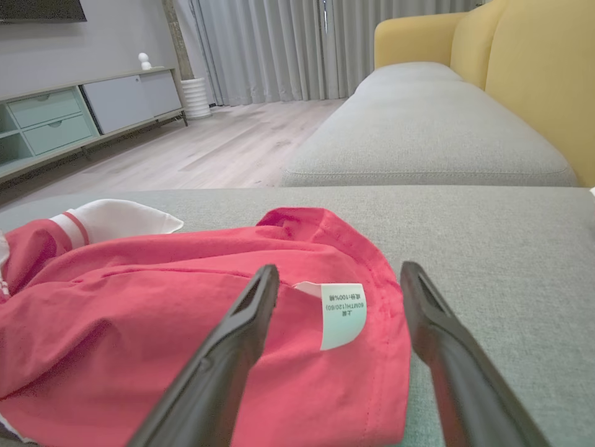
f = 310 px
### Give the range difference of pixel [21, 217] relative to pixel [501, 228].
A) 14.3 cm
B) 31.6 cm
C) 21.2 cm
D) 9.6 cm
C)

### Pixel [73, 147] closer than 97 cm to the lens?
A) No
B) Yes
A)

### Depth of pixel [529, 264] from the viewer?
A) 20.6 cm
B) 9.6 cm
C) 4.5 cm
A)

### Determine whether pixel [355, 379] is located at a distance greater than 6.4 cm from the camera.
A) No
B) Yes
B)

### Give me the direct distance from pixel [51, 424] to pixel [21, 217].
A) 19.4 cm
B) 201.2 cm
C) 92.2 cm
D) 42.2 cm
D)

### Which object, pixel [51, 424] or pixel [168, 113], has more distance to the camera?
A) pixel [168, 113]
B) pixel [51, 424]
A)

